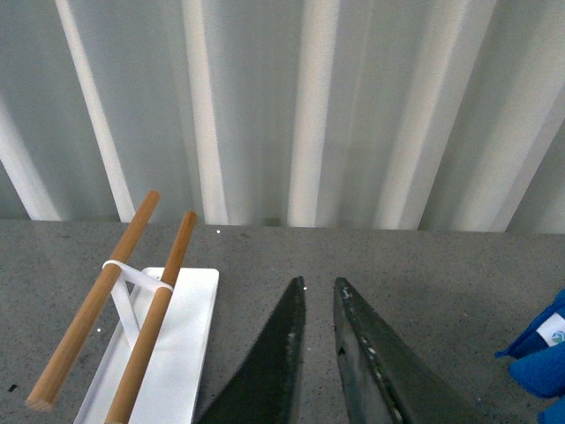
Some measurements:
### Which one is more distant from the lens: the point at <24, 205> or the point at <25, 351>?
The point at <24, 205>.

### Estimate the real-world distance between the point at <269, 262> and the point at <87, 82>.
34.4 centimeters.

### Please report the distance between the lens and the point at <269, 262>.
53.1 centimeters.

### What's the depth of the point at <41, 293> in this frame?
46.1 centimeters.

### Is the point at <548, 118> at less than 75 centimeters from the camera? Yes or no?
Yes.

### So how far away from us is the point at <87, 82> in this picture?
44.8 centimeters.

